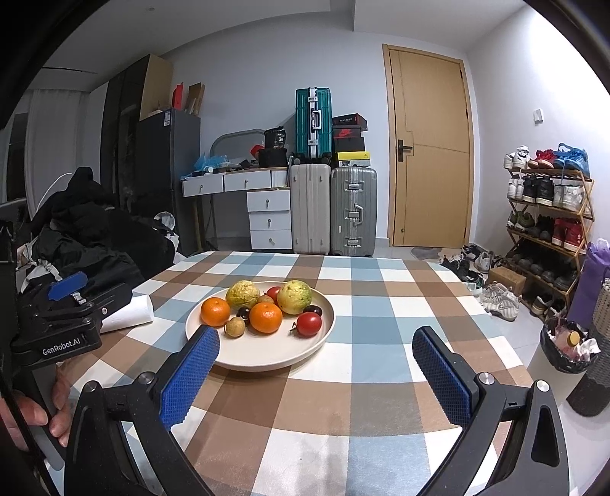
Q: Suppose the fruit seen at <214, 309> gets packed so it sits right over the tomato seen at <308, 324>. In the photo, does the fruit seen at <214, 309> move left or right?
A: Right
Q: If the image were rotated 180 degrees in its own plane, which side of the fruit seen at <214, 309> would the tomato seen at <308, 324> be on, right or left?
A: Left
